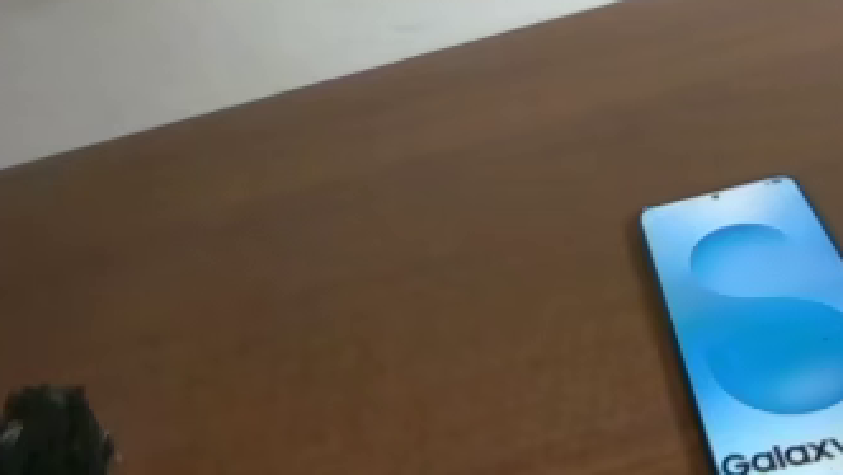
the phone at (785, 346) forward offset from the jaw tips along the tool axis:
166 mm
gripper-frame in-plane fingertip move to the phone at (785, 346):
right by 106 mm, then down by 130 mm
